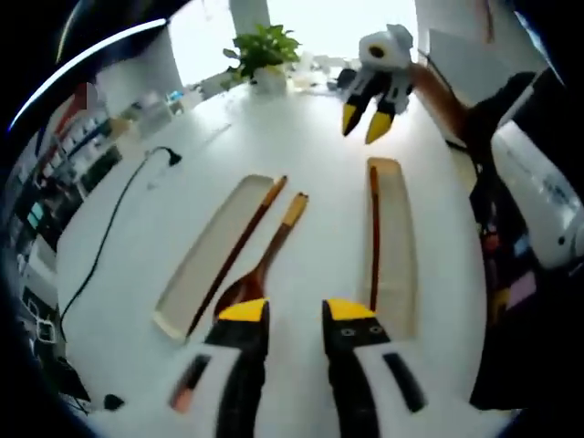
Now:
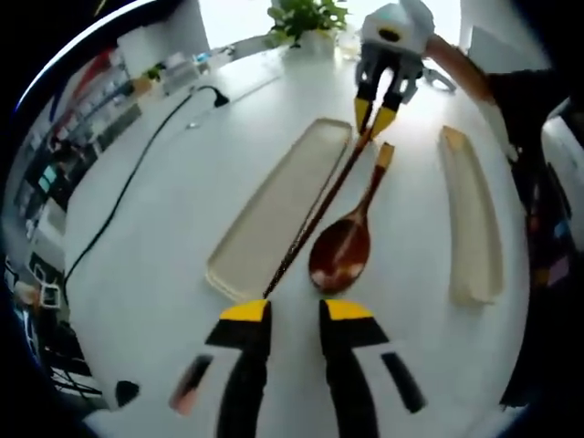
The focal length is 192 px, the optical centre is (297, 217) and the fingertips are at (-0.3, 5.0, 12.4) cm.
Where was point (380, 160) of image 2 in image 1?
[287, 215]
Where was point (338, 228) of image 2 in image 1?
[233, 288]
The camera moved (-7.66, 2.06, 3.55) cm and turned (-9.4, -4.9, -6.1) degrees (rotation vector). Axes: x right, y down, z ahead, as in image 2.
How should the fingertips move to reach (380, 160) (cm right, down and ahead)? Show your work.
In image 1: (287, 215)
Lens distortion: too large to triangulate
Depth by eye ≈ 18.4 cm
Right of the camera ≈ 8.8 cm
Down from the camera ≈ -6.1 cm
Offset = (right, down, depth) - fingertips = (8.8, -6.1, 18.4) - (-0.3, 5.0, 12.4) = (9.1, -11.1, 6.0) cm
Is that point where the fingertips would close? no
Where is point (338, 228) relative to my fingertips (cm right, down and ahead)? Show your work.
In image 1: (233, 288)
Lens distortion: too large to triangulate
Depth by eye ≈ 14.0 cm
Right of the camera = (x - centre x) · depth / focal length = (338 - 297) · 14.0 / 192 = 3.0 cm
Down from the camera = (y - centre y) · depth / focal length = (228 - 217) · 14.0 / 192 = 0.8 cm
Offset = (right, down, depth) - fingertips = (3.0, 0.8, 14.0) - (-0.3, 5.0, 12.4) = (3.3, -4.2, 1.6) cm
Is that point where the fingertips would close? no
